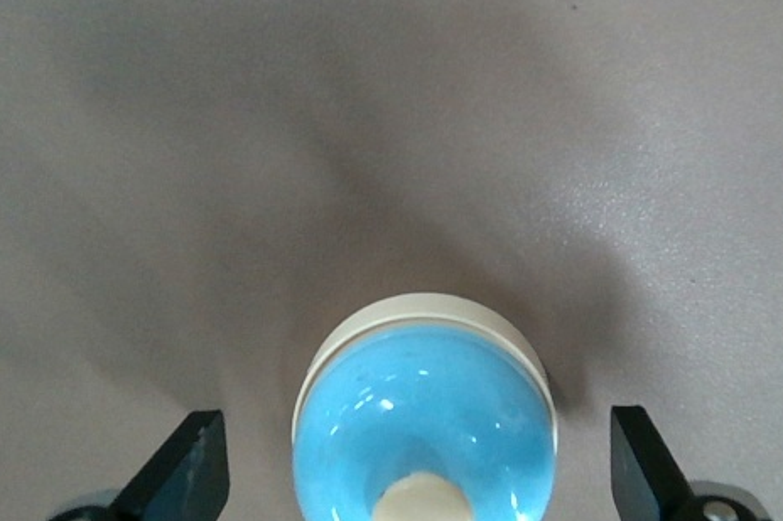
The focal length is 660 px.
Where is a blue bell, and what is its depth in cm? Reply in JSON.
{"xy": [424, 442], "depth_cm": 12.1}
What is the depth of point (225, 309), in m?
0.160
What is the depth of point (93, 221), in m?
0.157
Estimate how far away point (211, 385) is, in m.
0.162
